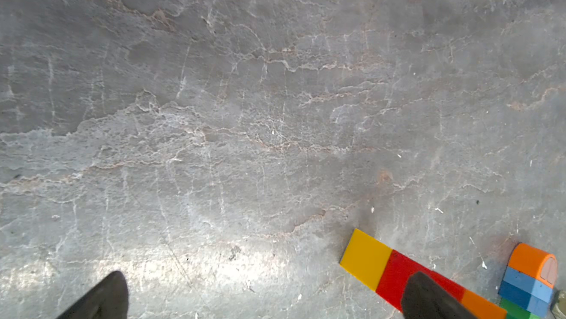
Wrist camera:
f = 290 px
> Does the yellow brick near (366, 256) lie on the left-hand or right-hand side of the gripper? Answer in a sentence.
I'm going with right.
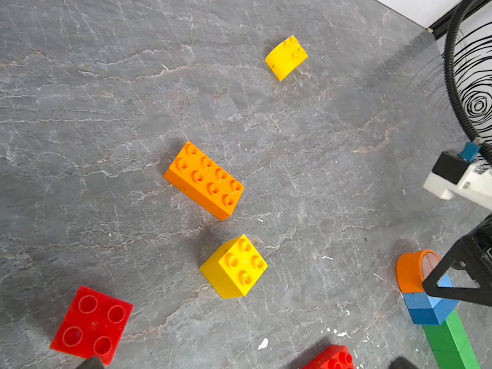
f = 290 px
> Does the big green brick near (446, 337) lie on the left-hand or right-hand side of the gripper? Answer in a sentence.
I'm going with right.
